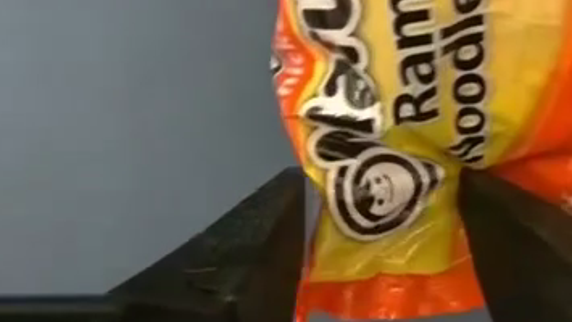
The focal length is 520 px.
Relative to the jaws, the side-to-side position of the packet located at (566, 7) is 2.8 centimeters right.
